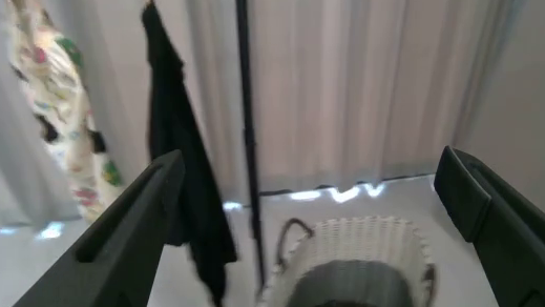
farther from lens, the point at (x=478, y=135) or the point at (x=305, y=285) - the point at (x=478, y=135)
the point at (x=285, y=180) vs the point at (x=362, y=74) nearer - the point at (x=362, y=74)
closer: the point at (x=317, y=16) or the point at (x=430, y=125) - the point at (x=317, y=16)
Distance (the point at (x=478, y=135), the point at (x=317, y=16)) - 85 centimeters
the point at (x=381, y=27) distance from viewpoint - 136 centimeters
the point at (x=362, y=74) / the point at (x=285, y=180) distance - 64 centimeters
